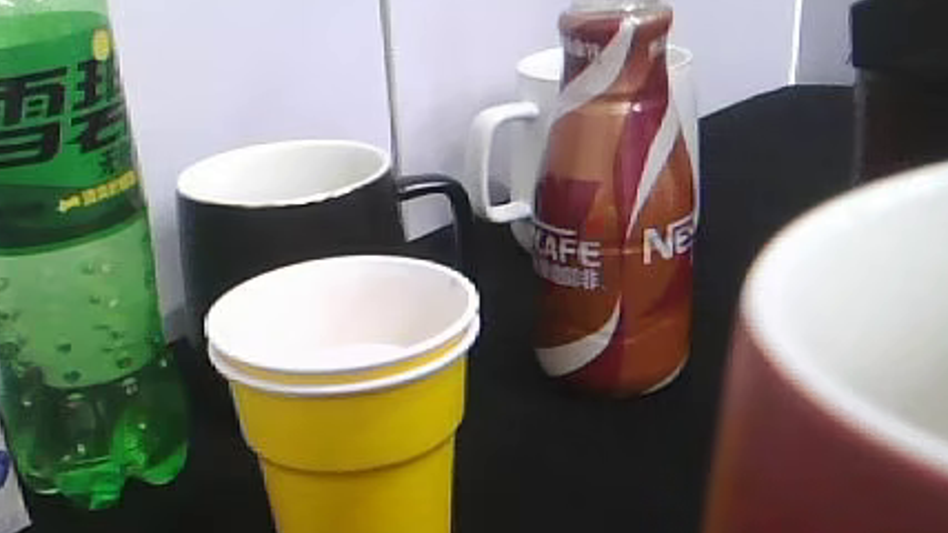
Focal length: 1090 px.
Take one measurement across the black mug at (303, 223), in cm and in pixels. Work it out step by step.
Physical size ≈ 11.0 cm
Edge pixels: (182, 257), (456, 181)
Apparent size = √((456 - 182)² + (257 - 181)²) = 284 px
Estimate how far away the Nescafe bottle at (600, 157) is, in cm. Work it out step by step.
Physical size ≈ 4.8 cm
Edge pixels: (545, 157), (689, 157)
Apparent size = 689 - 545 = 144 px
Distance from the camera = focal length × physical size / apparent size = 1090 × 4.8 / 144 = 36.3 cm
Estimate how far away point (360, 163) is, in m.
0.414
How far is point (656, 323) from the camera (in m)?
0.383
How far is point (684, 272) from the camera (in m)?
0.383
